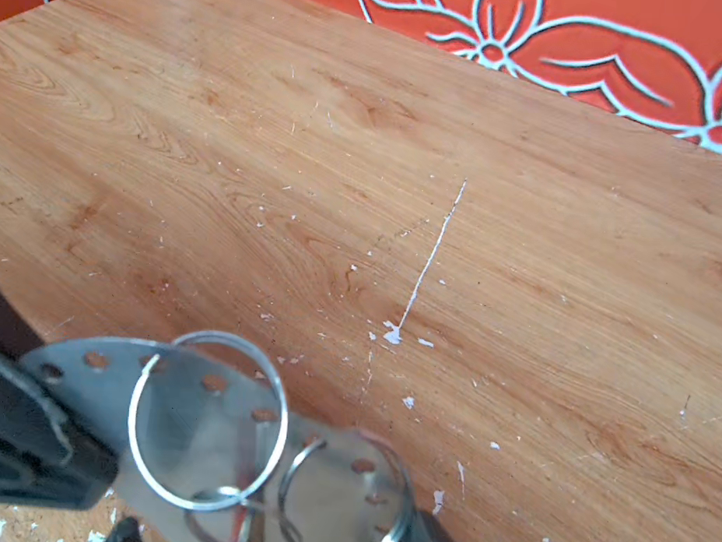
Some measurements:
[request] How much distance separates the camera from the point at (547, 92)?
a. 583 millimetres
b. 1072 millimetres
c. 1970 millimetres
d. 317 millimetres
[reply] a.
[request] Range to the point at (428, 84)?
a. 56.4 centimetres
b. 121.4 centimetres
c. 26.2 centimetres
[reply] a.
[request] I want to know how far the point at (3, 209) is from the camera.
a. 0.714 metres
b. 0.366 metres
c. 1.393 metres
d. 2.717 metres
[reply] b.
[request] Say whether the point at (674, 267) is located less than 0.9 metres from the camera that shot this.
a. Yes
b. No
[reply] a.
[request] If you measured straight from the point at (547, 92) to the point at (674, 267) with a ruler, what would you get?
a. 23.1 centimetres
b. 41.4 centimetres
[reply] a.
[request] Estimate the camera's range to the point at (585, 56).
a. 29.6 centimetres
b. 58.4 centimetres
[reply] b.
